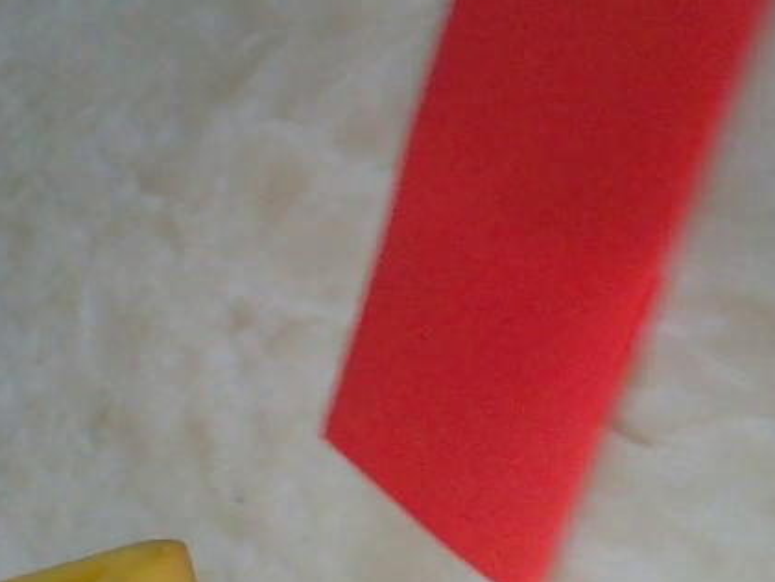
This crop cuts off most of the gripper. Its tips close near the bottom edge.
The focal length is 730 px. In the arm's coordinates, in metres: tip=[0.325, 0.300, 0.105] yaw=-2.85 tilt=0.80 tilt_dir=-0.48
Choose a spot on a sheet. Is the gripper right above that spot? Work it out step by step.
Sheet: at (569, 204)
Spot straight below the gripper: (736, 479)
Gap right in the picture ≈ -0.042 m
Gap up in the picture ≈ 0.069 m
Picture right, in the arm's axes = (cos(yaw), sin(yaw)) = (cos(-2.85), sin(-2.85)) = (-0.958, -0.287)
Picture up, in the arm's axes = (-sin(yaw), cos(yaw)) = (0.287, -0.958)
Move = gap right · picture right + gap up · picture up = -0.042 · (-0.958, -0.287) + 0.069 · (0.287, -0.958) = (0.060, -0.054) m
Goal = tip + move = (0.325, 0.300) + (0.060, -0.054) = (0.385, 0.246) m
Length of the move = √(0.060² + (-0.054)²) = 0.081 m
Lined up (within 0.02 m)? 0.081 ≥ 0.02, so no
